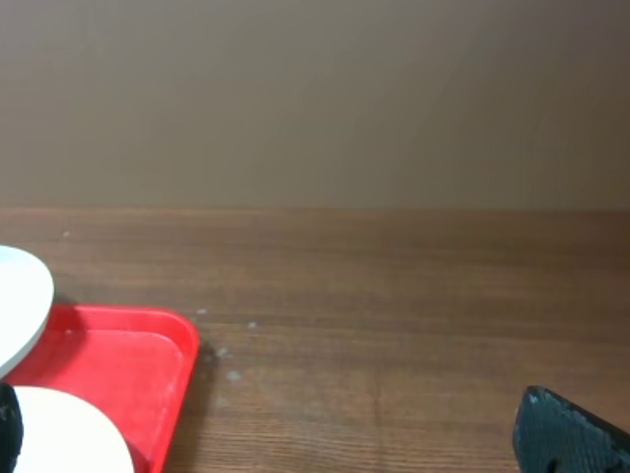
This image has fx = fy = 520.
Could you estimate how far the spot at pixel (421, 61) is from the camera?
The spot at pixel (421, 61) lies at roughly 56.0 centimeters from the camera.
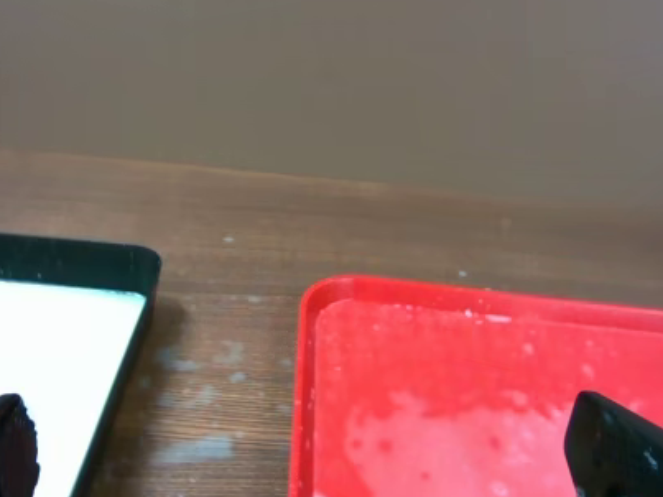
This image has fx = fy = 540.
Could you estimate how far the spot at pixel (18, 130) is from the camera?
The spot at pixel (18, 130) lies at roughly 57.1 centimeters from the camera.
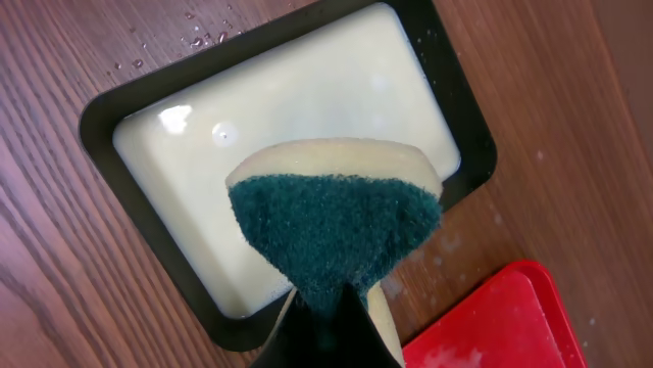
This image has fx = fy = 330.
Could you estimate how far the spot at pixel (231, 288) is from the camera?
The spot at pixel (231, 288) lies at roughly 24.9 centimeters from the camera.
